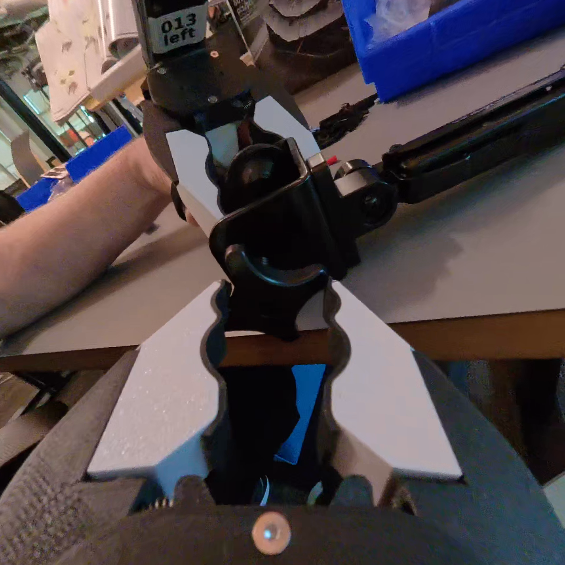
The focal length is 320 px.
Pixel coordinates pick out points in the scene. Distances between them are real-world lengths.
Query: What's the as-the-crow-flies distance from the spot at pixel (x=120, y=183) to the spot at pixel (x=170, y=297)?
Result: 13.7 centimetres
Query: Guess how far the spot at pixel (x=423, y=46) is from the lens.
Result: 31.3 centimetres
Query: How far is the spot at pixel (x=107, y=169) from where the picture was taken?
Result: 31.6 centimetres
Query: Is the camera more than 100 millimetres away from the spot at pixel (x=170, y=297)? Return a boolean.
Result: true
